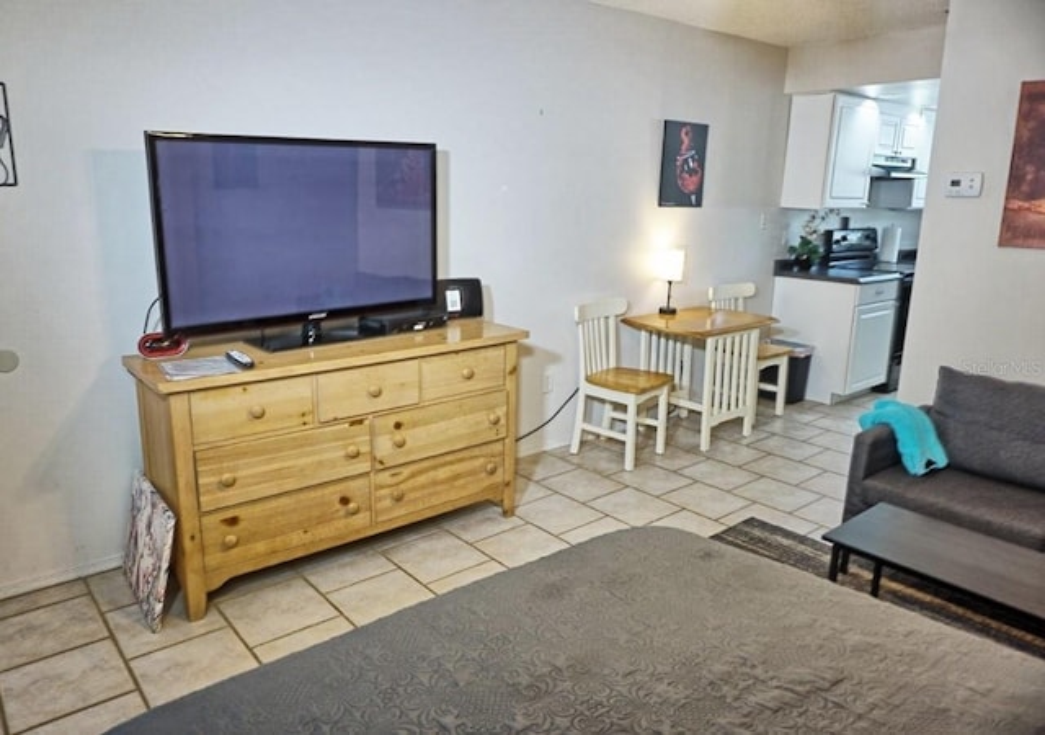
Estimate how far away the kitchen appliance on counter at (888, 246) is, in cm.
633.6
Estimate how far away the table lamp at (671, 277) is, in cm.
458.2
